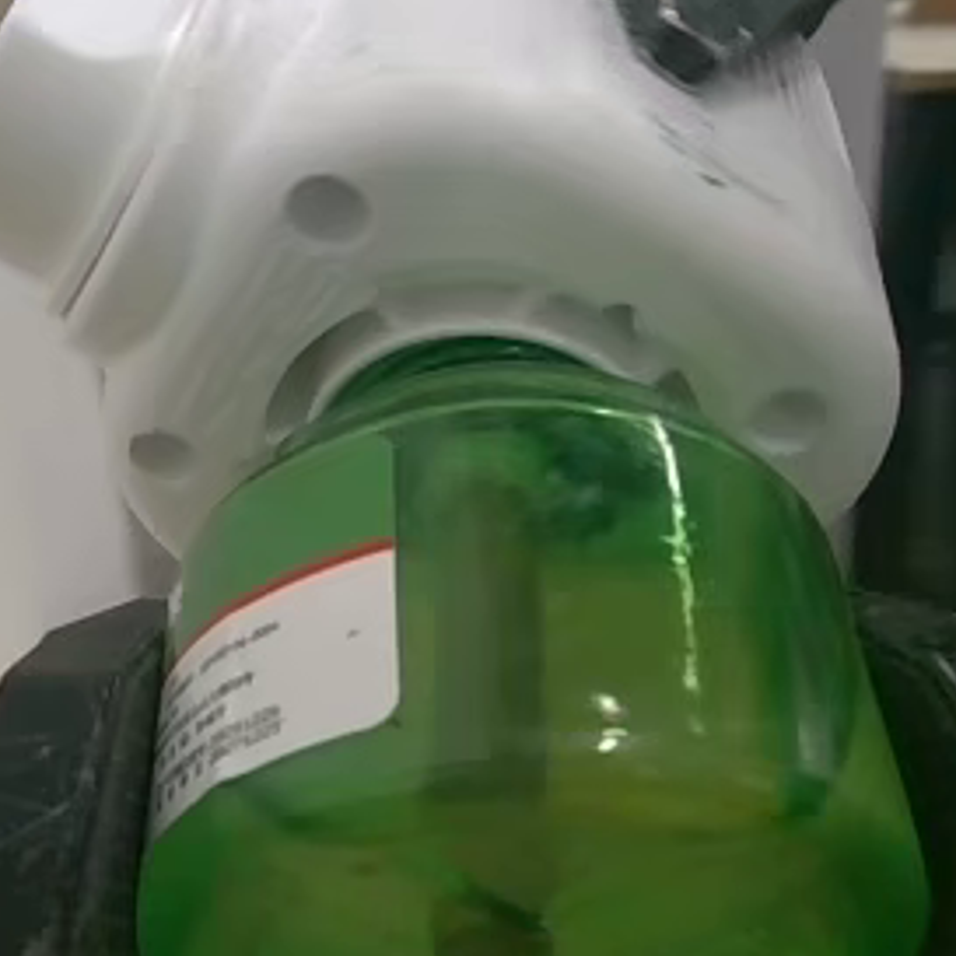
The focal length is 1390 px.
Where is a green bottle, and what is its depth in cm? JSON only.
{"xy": [523, 800], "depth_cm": 6.2}
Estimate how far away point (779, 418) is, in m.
0.093
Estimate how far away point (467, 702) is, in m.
0.064
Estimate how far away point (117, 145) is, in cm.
9.5
